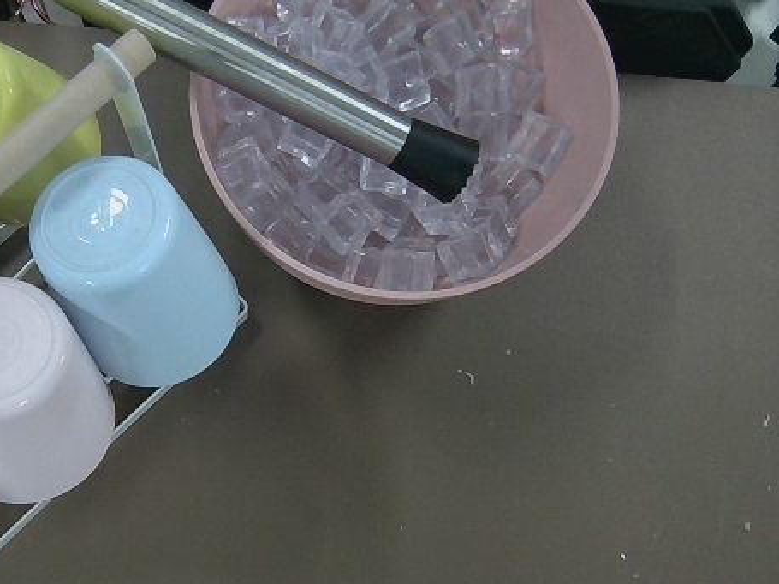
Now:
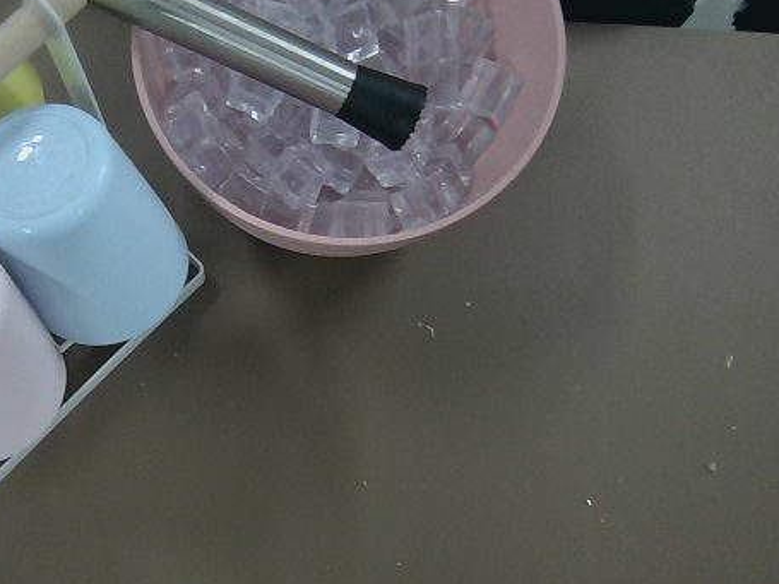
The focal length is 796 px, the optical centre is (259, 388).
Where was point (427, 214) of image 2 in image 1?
[472, 265]
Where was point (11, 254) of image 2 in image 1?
[73, 302]
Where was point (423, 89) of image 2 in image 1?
[476, 144]
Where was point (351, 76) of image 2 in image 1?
[406, 129]
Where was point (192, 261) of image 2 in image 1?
[240, 303]
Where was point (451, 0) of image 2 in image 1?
[503, 53]
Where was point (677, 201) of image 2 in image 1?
[719, 255]
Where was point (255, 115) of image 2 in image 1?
[306, 160]
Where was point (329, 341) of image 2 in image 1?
[369, 383]
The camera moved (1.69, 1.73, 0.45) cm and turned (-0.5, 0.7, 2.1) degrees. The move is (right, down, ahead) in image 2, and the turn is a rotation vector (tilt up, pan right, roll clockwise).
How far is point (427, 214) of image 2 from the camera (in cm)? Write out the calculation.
In image 1: (472, 265)
Lens distortion: small
Without the rotation = (472, 265) rotated by (0.5, -0.7, -2.1) degrees = (457, 251)
Disparity in y = 251 − 214 = 37 px
Pixels from centre = 251 − 388 = -137 px
Depth = (focal length × move down − pixels from centre × move ahead) ÷ disparity = (796 × 1.73 − (-137) × 0.45) ÷ 37 = (1377.08 − (-61.65)) ÷ 37 = 1438.73 ÷ 37 = 38.9 cm
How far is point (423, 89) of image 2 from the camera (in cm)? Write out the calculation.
In image 1: (476, 144)
Lens distortion: small
Without the rotation = (476, 144) rotated by (0.5, -0.7, -2.1) degrees = (457, 130)
Disparity in y = 130 − 89 = 41 px
Pixels from centre = 130 − 388 = -258 px
Depth = (focal length × move down − pixels from centre × move ahead) ÷ disparity = (796 × 1.73 − (-258) × 0.45) ÷ 41 = (1377.08 − (-116.1)) ÷ 41 = 1493.18 ÷ 41 = 36.4 cm
